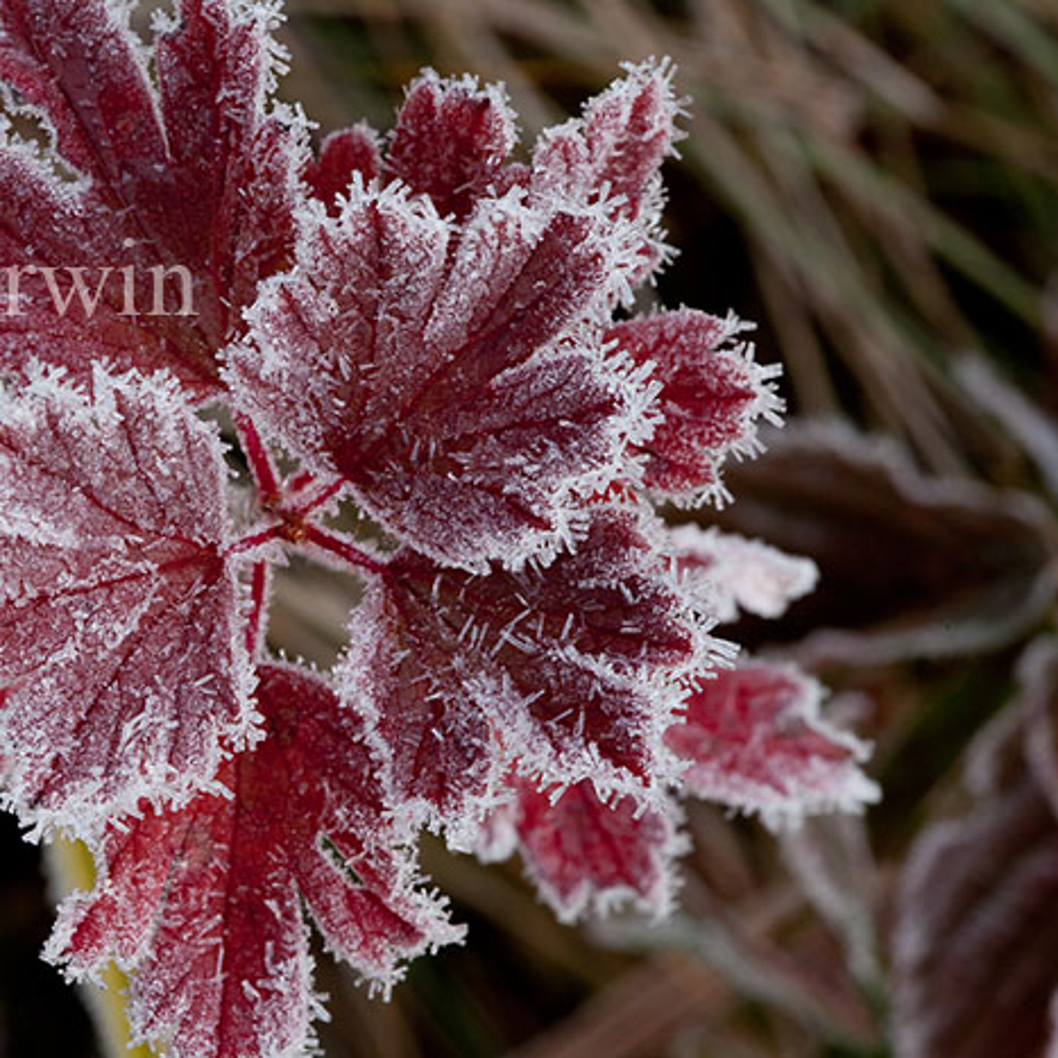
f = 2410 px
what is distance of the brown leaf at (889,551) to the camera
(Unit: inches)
Its depth is about 7.9 in.
